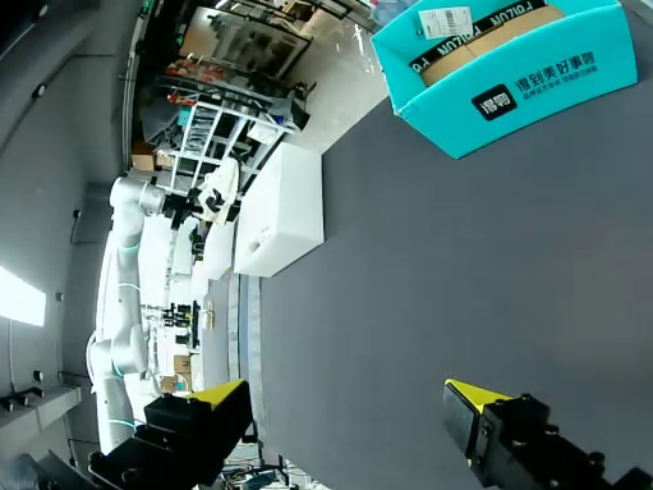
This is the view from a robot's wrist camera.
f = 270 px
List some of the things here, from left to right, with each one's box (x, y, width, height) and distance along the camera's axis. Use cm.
- brown cardboard box: [132, 141, 23, 30], 310.3 cm
- brown cardboard box: [155, 152, 19, 17], 344.1 cm
- white metal rack: [164, 101, 132, 90], 307.8 cm
- brown cardboard box: [174, 356, 16, 18], 369.8 cm
- white box: [198, 223, 37, 58], 157.3 cm
- white box: [234, 143, 91, 135], 62.3 cm

